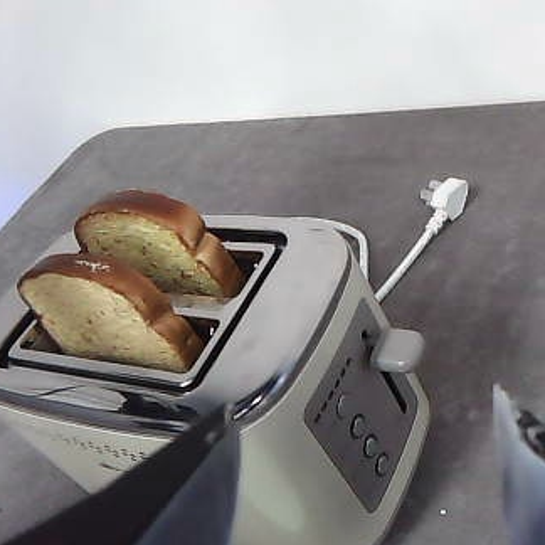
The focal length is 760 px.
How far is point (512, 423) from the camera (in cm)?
12.7
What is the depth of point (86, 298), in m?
0.426
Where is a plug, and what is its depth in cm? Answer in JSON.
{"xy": [446, 195], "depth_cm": 68.2}
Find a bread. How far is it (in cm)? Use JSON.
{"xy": [98, 308], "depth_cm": 42.8}
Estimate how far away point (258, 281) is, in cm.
43.3
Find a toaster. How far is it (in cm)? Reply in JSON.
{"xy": [303, 362], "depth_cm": 39.0}
